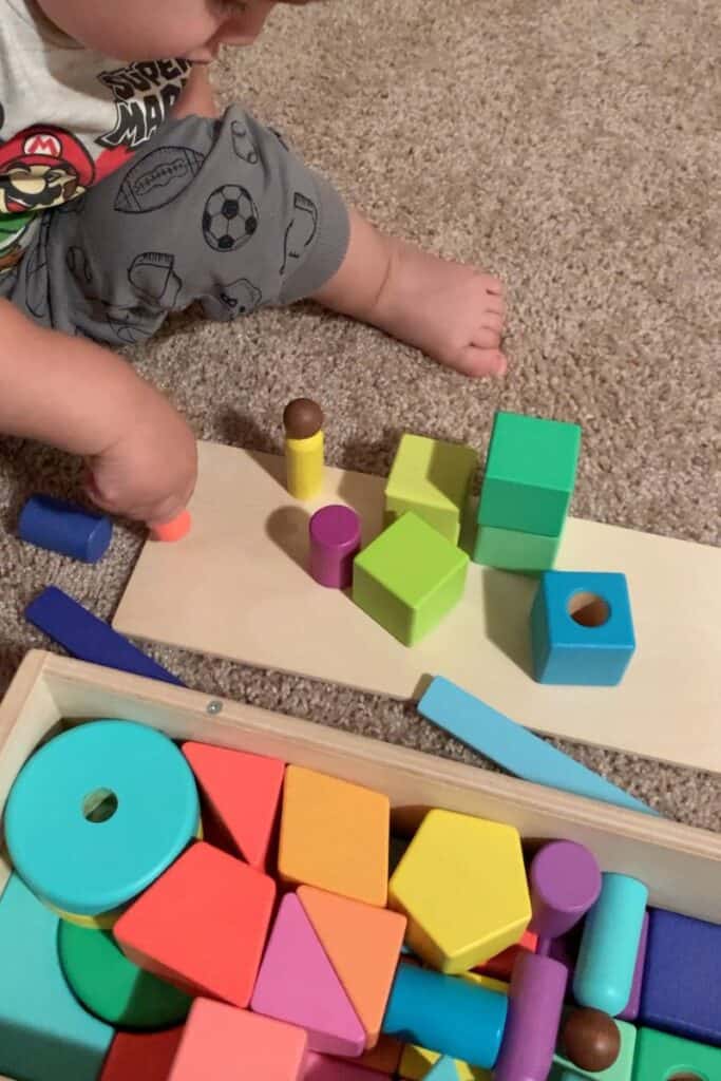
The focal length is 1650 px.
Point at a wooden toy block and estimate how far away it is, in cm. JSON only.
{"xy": [515, 745], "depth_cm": 59.2}
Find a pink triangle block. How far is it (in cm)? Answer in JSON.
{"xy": [305, 986], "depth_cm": 51.7}
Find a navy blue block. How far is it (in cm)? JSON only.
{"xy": [90, 636], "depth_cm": 61.8}
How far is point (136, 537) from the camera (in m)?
0.648
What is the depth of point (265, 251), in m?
0.646
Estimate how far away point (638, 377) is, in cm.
69.6
